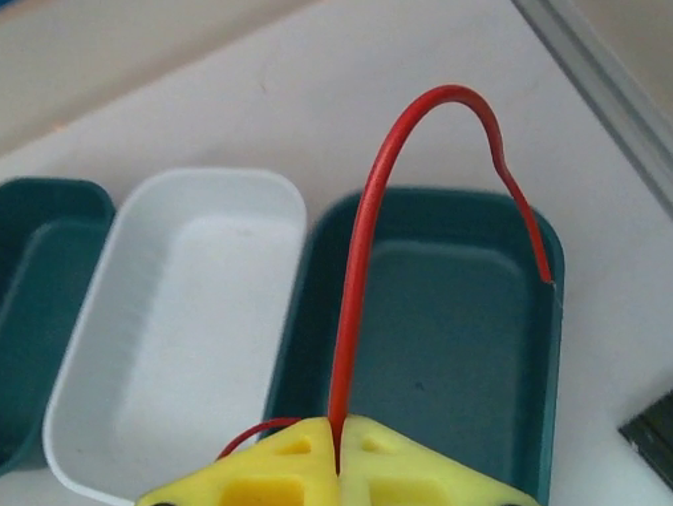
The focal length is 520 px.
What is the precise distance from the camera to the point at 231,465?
7.3cm

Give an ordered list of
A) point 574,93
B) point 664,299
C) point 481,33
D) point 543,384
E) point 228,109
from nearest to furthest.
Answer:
point 543,384, point 664,299, point 574,93, point 481,33, point 228,109

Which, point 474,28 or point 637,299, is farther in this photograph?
point 474,28

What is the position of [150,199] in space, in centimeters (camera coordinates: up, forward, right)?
(4.4, 42.6, -15.3)

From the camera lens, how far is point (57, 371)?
447mm

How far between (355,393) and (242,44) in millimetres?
381

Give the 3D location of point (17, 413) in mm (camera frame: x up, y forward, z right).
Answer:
(-139, 441, -275)

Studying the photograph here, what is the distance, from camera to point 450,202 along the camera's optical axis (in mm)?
350

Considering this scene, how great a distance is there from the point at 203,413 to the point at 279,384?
106 mm

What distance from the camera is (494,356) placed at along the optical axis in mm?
356

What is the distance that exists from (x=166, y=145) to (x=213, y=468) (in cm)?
49.1

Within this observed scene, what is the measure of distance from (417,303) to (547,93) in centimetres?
20.6

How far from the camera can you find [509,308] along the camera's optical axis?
36.5 cm

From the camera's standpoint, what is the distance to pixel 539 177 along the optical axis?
1.320 ft

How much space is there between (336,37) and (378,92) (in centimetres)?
8.6

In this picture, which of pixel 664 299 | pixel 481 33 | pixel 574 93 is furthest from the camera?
pixel 481 33

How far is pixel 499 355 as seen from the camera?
1.166ft

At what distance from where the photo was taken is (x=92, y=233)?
49.6 cm

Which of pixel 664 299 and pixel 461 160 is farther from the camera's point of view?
pixel 461 160

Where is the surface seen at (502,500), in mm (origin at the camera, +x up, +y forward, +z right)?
(-31, 64, 21)

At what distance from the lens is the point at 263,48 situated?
535 mm

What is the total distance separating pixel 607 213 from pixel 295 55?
0.323 m

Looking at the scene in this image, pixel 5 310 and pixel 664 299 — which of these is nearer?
pixel 664 299
